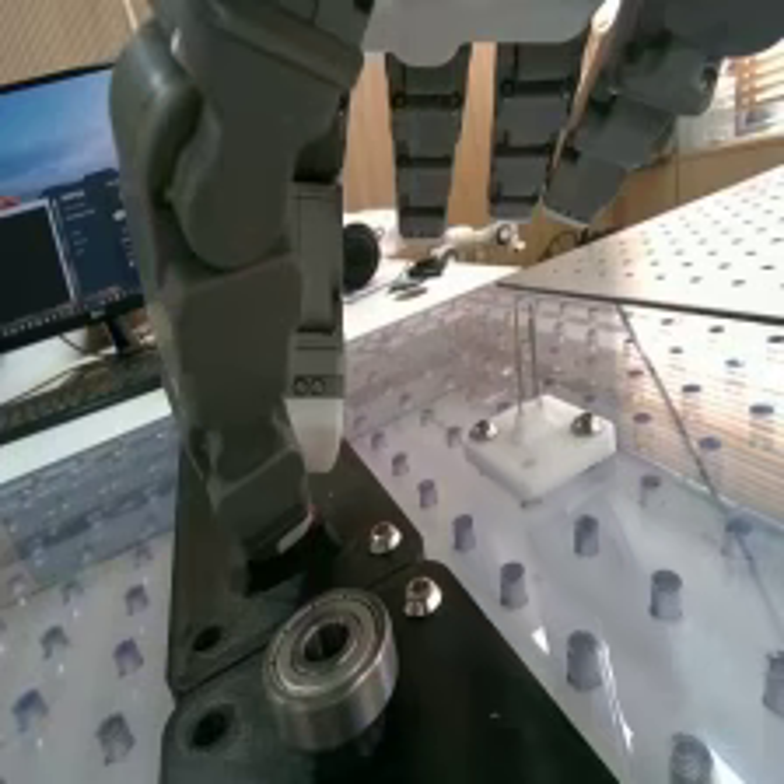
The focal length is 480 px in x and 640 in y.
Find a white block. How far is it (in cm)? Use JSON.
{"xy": [544, 449], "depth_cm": 15.7}
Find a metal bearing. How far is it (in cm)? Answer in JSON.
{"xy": [334, 666], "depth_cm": 8.1}
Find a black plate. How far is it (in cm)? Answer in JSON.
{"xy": [470, 701], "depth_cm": 8.8}
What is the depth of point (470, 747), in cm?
8.1
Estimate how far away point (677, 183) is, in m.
2.564
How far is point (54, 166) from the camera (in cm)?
83.8
